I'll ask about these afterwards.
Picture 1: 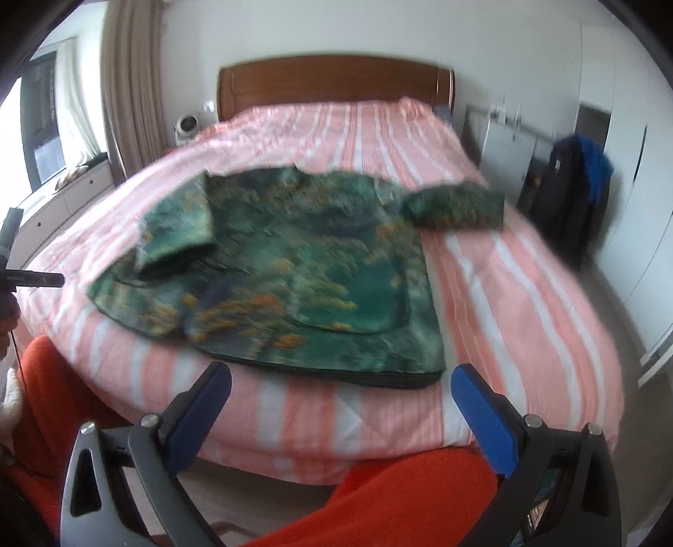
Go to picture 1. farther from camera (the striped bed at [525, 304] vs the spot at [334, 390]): the striped bed at [525, 304]
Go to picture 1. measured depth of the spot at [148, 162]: 1.69 m
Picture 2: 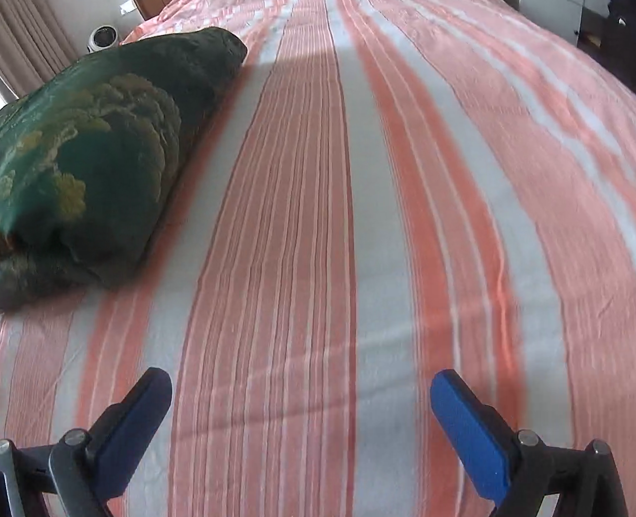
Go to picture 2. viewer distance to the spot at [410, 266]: 0.15 m
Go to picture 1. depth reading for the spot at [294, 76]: 1.44 m
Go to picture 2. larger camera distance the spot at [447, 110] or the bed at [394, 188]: the spot at [447, 110]
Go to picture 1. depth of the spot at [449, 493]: 0.16 m
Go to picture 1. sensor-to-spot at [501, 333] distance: 0.30 m
